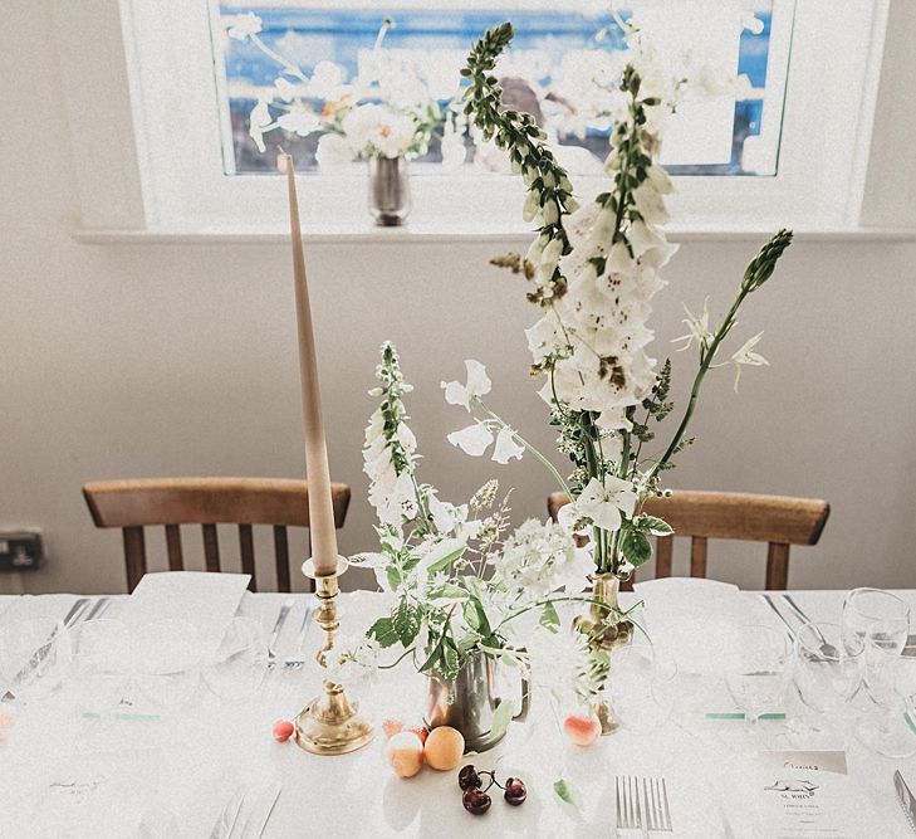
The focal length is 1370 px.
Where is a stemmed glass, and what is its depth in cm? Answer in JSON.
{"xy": [827, 669], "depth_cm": 116.9}
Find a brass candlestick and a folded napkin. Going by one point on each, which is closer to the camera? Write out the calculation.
Brass candlestick: pixel (333, 703), depth ≈ 115.8 cm
Folded napkin: pixel (187, 603), depth ≈ 133.4 cm
Compare the depths: 115.8 < 133.4
Closer to the camera: brass candlestick
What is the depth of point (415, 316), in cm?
171.2
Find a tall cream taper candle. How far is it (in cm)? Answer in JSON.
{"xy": [312, 399], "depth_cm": 107.4}
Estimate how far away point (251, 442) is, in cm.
178.4
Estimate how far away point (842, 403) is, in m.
1.766
